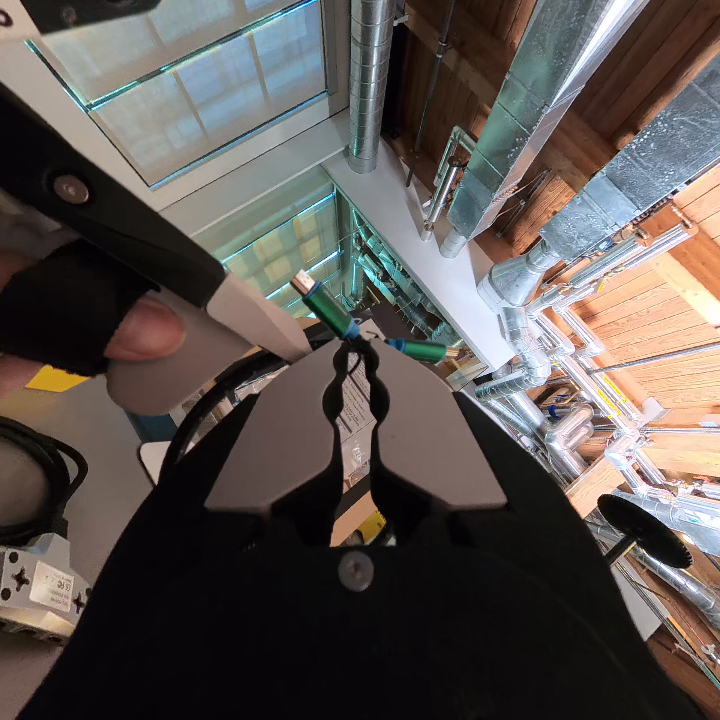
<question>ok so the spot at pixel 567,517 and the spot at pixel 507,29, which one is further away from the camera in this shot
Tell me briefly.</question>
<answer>That's the spot at pixel 507,29.</answer>
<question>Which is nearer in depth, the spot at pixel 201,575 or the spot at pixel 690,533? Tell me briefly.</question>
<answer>The nearer one is the spot at pixel 201,575.</answer>
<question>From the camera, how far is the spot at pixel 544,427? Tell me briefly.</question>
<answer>The spot at pixel 544,427 sits about 11.1 feet away.</answer>
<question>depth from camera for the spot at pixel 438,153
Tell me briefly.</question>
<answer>I'd estimate 10.8 feet.</answer>
